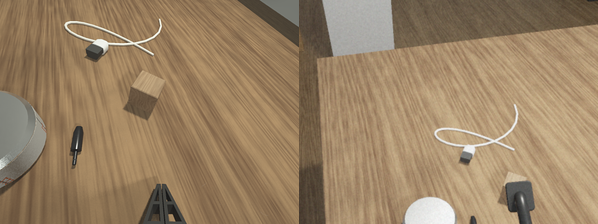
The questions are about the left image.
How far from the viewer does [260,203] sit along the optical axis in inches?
6.40

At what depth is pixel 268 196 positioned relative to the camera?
0.17 metres

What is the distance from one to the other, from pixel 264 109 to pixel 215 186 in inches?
7.23

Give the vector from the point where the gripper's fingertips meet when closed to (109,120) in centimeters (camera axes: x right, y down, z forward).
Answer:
(-6.1, -6.4, 3.5)

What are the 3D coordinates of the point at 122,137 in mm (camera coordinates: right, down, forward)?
(-32, 30, 169)

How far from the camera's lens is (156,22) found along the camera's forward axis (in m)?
0.35

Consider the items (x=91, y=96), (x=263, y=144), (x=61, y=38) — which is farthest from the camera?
(x=61, y=38)

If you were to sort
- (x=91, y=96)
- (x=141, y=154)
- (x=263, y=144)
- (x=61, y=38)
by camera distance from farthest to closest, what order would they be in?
(x=61, y=38) → (x=263, y=144) → (x=91, y=96) → (x=141, y=154)

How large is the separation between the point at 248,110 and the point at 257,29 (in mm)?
403

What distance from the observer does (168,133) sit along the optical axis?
7.32 inches

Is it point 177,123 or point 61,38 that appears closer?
point 177,123

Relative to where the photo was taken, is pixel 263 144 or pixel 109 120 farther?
pixel 263 144

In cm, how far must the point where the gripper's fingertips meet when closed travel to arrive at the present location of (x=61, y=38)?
27.0

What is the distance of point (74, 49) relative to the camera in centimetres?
23.3

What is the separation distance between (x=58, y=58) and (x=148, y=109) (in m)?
0.15

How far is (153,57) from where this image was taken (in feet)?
0.88

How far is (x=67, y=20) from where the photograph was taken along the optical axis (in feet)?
0.89

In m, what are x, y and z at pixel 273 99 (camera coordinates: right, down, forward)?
(0.239, -0.024, 0.279)

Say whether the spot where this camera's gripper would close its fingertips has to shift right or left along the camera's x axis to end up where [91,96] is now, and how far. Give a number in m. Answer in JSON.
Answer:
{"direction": "left", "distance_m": 0.088}

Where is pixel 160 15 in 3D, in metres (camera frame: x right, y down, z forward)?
(0.027, -0.246, 0.371)

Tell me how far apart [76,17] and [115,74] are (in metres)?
0.17

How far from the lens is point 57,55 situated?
0.711 feet

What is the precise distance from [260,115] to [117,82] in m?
0.24

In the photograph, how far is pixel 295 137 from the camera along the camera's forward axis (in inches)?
9.22

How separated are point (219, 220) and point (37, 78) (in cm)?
26.5
